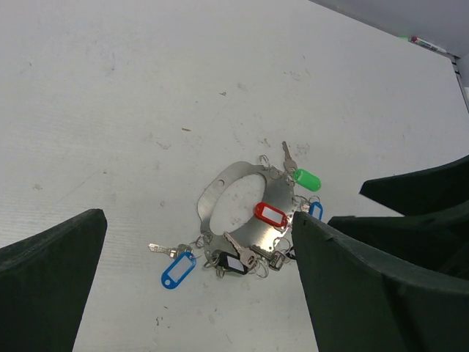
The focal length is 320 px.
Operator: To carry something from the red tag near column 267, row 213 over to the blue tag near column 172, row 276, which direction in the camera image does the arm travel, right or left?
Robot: left
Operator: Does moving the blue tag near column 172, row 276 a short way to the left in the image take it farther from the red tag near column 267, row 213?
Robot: yes
